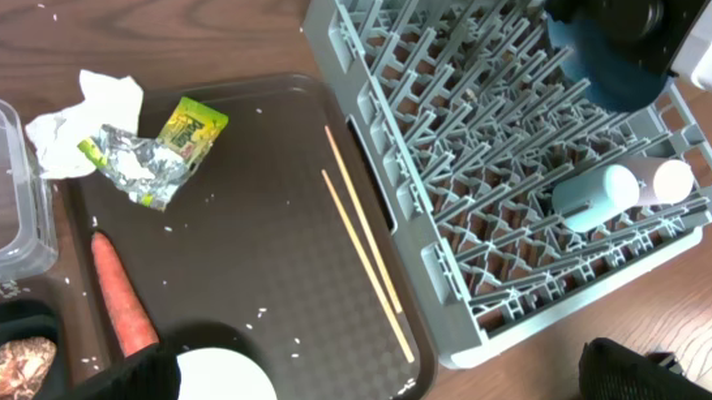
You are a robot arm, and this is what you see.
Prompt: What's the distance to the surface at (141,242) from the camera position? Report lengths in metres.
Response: The surface at (141,242) appears at a camera distance of 0.427 m.

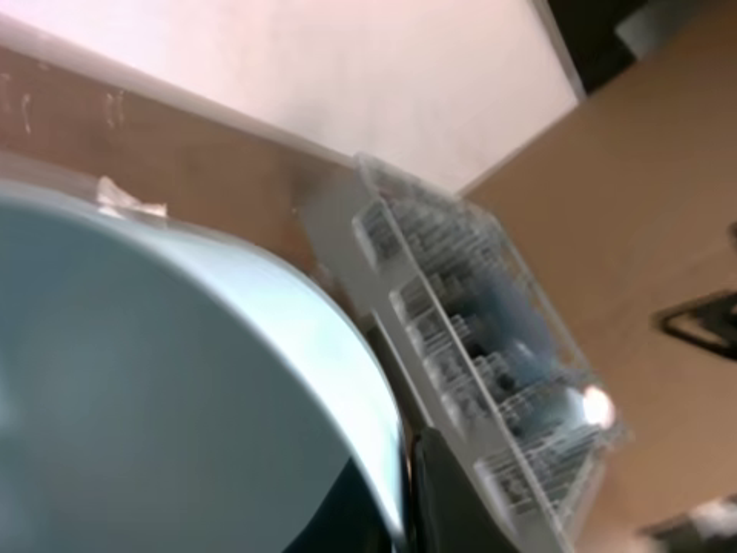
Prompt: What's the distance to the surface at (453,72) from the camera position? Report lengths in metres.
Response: The surface at (453,72) appears at a camera distance of 0.748 m.

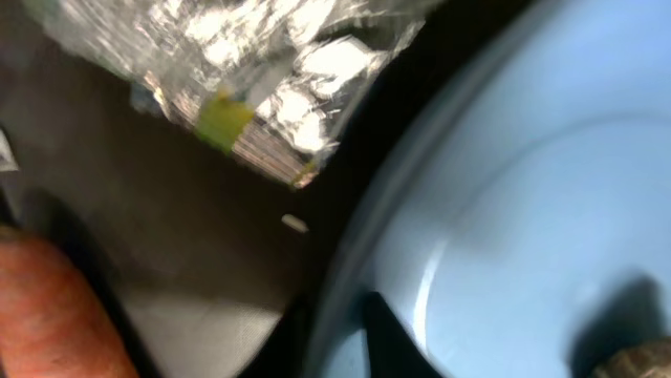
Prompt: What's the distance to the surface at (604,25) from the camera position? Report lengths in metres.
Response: The surface at (604,25) appears at a camera distance of 0.084 m.

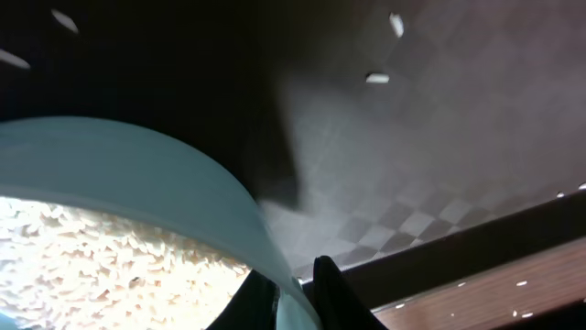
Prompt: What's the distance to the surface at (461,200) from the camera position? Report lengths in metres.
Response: The surface at (461,200) appears at a camera distance of 0.122 m.

